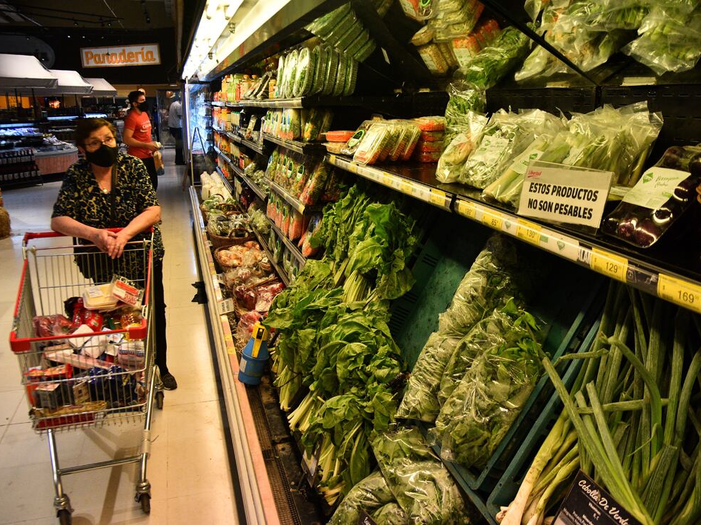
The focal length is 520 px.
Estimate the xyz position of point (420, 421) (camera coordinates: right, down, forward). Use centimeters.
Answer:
(23, 51, 168)

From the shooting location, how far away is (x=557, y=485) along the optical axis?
118cm

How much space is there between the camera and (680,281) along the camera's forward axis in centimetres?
83

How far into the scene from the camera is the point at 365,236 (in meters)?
2.24

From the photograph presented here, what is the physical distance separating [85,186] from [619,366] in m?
2.63

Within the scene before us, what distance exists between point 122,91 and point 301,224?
72.6 feet

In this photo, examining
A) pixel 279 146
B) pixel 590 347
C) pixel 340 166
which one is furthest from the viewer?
pixel 279 146

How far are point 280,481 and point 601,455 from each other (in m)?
1.54

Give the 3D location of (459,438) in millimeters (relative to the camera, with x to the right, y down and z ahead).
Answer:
(279, 450, 1341)

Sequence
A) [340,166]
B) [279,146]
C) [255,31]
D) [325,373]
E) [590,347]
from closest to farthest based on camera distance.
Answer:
[590,347] < [325,373] < [340,166] < [255,31] < [279,146]

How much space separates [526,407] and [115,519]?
2052 mm

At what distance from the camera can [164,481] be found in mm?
2663

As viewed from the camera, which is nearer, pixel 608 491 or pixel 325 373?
pixel 608 491

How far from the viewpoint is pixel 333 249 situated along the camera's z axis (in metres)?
2.72

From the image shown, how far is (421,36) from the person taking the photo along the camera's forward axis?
229cm

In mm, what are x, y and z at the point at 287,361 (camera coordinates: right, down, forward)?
(-293, 464, 2426)

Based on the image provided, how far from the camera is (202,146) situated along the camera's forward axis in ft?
31.5

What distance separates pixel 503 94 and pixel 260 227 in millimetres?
3040

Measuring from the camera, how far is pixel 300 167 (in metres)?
3.49

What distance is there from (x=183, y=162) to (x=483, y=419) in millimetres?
15948

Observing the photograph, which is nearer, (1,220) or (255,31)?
(255,31)

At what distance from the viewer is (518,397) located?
130 cm

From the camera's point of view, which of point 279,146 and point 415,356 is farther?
point 279,146
